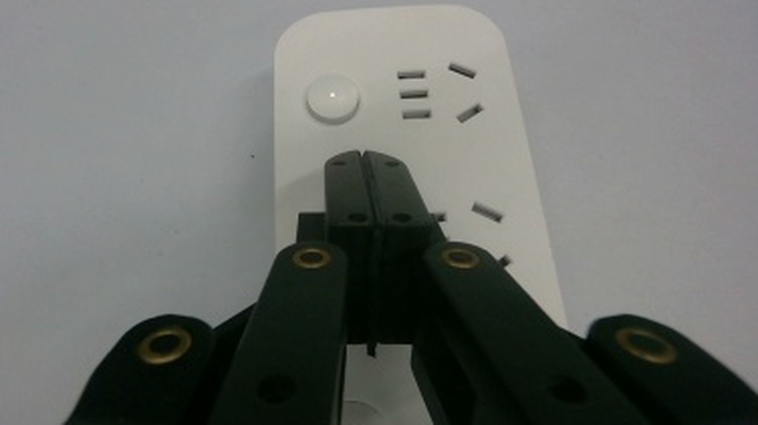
- how wide the round button is, in metres?
- Maybe 0.014 metres.
- What's the straight distance from the power strip at (394, 81) over to the round button at (331, 91), in metres?
- Looks like 0.019 metres.
